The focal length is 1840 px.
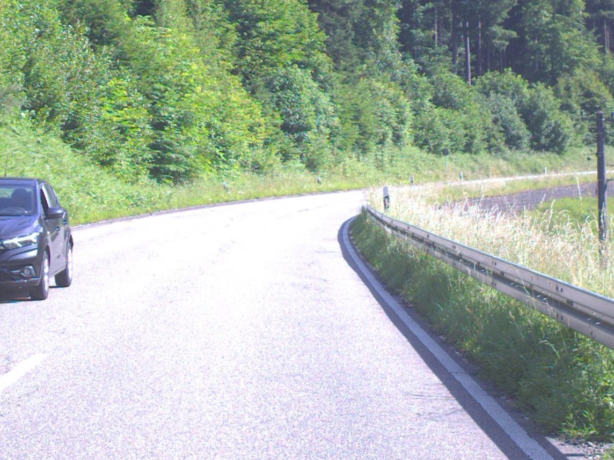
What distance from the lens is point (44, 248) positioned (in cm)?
2269

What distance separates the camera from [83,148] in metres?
63.8

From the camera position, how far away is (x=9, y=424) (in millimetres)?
11408

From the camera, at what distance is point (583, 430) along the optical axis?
10867 millimetres

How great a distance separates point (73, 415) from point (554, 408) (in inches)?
119

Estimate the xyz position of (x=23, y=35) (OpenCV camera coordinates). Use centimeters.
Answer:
(-876, -600, 5652)

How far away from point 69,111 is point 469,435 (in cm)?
5714

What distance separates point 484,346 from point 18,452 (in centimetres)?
631

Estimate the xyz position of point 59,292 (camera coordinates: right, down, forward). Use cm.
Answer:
(-311, 79, 2309)

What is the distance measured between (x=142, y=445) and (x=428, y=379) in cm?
424

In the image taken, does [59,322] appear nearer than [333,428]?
No

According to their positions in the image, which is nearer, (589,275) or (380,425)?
(380,425)

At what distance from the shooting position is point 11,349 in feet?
53.4

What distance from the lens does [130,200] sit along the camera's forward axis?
199ft

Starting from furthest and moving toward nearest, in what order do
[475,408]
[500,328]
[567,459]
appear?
1. [500,328]
2. [475,408]
3. [567,459]

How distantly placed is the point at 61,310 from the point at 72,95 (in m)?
46.2

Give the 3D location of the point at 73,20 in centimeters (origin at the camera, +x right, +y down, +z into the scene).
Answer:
(-928, -828, 7269)

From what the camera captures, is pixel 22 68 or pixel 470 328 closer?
pixel 470 328

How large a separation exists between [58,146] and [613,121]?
65.2ft

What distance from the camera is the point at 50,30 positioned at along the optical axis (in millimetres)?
67180

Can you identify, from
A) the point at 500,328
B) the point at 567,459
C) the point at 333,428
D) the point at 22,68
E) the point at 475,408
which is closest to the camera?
the point at 567,459

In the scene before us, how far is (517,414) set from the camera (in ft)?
40.1

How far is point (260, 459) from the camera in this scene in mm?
10082
